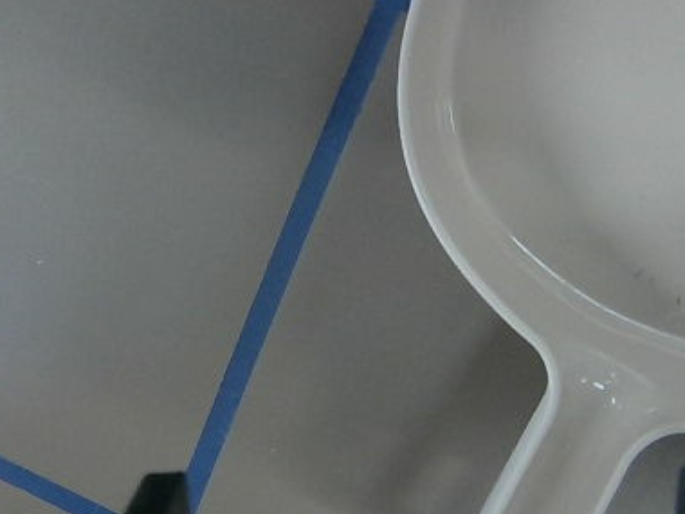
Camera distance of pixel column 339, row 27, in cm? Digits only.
30.4
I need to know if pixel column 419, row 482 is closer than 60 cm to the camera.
Yep
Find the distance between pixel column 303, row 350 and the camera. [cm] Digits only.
32.5
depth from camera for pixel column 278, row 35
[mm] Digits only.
308
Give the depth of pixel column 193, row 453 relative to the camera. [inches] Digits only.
13.4
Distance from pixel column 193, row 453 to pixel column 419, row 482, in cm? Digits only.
9.1
